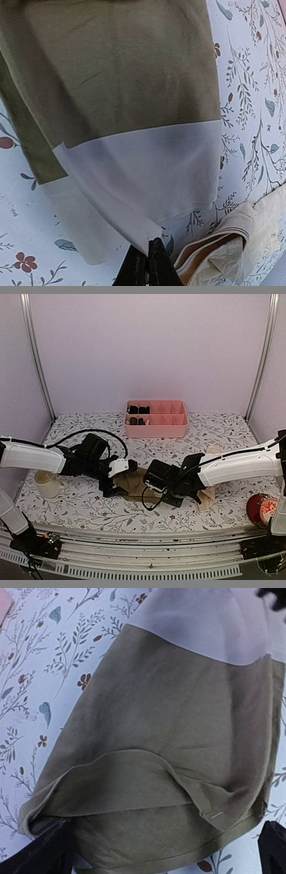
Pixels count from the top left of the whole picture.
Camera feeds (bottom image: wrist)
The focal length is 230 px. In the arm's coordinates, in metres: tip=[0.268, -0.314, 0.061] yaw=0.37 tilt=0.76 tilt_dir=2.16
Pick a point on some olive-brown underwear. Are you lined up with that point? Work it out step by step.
Olive-brown underwear: pixel (168, 745)
Spot straight below the gripper: (183, 820)
Offset right in the image: about -0.009 m
Offset up in the image: about 0.053 m
Image right, in the arm's axes = (cos(yaw), sin(yaw)) = (cos(0.37), sin(0.37)) = (0.932, 0.362)
Image up, in the arm's axes = (-sin(yaw), cos(yaw)) = (-0.362, 0.932)
Move = offset right * image right + offset up * image up = -0.009 * (0.932, 0.362) + 0.053 * (-0.362, 0.932) = (-0.028, 0.046) m
Target = tip + move = (0.268, -0.314) + (-0.028, 0.046) = (0.240, -0.268) m
Length of the move = sqrt((-0.028)^2 + 0.046^2) = 0.054 m
Lined up (within 0.02 m)? 0.054 >= 0.02, so no
